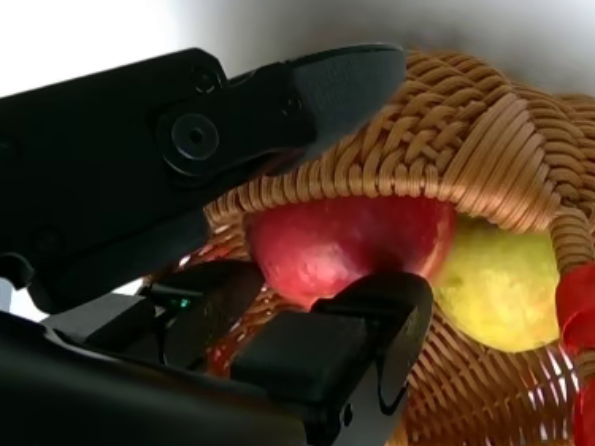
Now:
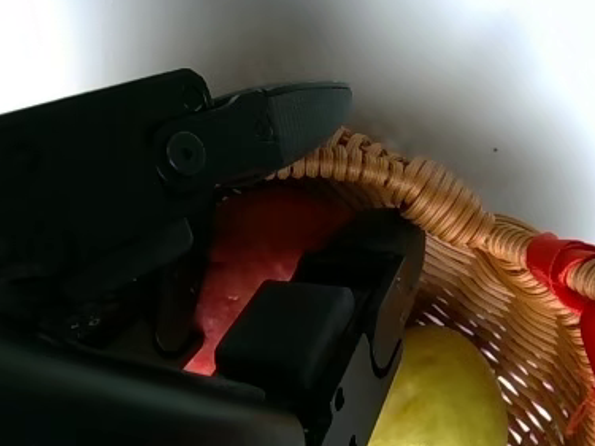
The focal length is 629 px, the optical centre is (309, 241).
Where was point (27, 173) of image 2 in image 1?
on the gripper
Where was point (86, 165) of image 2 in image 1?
on the gripper
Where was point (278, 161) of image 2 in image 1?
on the gripper
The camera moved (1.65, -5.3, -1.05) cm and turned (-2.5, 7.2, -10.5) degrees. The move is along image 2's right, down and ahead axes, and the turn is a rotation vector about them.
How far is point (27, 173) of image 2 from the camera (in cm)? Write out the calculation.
Same point in image 1: it moves with the camera, so can't triangulate
Depth ≈ 7.4 cm
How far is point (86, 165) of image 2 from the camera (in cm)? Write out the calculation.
Same point in image 1: it moves with the camera, so can't triangulate
Depth ≈ 7.8 cm
